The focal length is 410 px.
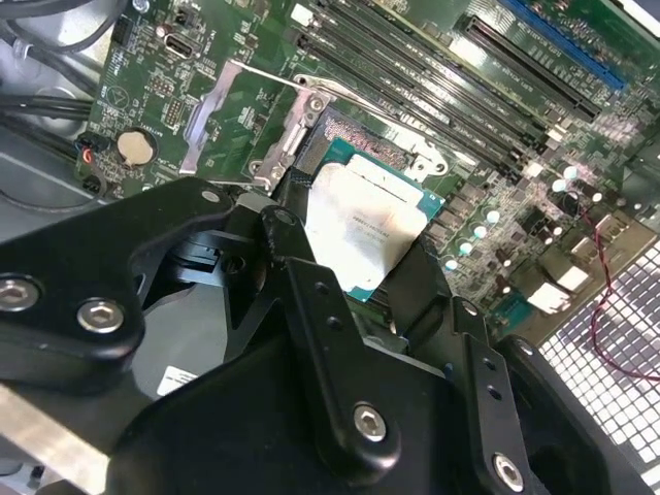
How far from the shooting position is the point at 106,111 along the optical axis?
0.230 meters

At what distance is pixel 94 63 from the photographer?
23.1 centimetres

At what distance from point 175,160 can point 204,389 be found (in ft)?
0.678

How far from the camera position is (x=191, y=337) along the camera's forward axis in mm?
206

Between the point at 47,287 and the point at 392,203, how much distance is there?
107 millimetres

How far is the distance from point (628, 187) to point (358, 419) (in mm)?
263

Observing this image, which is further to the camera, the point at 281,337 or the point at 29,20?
the point at 29,20

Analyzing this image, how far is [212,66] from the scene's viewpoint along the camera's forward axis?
0.717 feet

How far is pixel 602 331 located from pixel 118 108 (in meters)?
0.377

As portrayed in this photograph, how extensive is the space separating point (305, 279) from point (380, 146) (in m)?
0.164

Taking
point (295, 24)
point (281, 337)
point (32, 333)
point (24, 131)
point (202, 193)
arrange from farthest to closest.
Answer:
point (24, 131) → point (295, 24) → point (202, 193) → point (281, 337) → point (32, 333)

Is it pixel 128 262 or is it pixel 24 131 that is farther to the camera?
pixel 24 131

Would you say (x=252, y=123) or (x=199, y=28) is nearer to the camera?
(x=199, y=28)

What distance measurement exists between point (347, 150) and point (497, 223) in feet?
0.533

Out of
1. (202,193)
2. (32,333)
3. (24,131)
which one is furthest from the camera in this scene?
(24,131)

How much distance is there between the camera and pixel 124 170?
0.247m

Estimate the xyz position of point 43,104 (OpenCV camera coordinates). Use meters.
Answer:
(-0.166, -0.081, 0.235)

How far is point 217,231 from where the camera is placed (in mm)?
105

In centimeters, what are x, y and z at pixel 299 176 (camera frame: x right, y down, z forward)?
(-1.0, -2.4, 14.6)

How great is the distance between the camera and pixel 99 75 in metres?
0.234

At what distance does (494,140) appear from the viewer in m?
0.235

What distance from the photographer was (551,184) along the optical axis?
249mm

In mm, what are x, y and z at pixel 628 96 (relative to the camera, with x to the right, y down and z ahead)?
(167, -82, 224)
